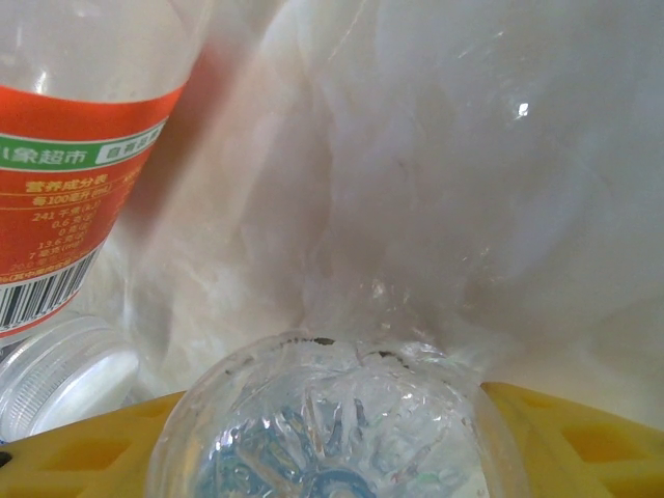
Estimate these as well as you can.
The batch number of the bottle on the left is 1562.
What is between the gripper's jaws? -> A clear, rounded plastic object
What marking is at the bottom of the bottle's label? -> There is a black-and-white barcode at the bottom of the label.
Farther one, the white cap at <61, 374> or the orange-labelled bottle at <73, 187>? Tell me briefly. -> The white cap is more distant.
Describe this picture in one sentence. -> Yellow gripper jaws sit on either side of a clear plastic object over a pale, glossy marbled surface, with a labelled bottle and a ridged whitish lid-like object on the left.
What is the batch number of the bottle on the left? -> 1562
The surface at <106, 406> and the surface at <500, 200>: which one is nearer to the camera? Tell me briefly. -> I'd say the surface at <500, 200>.
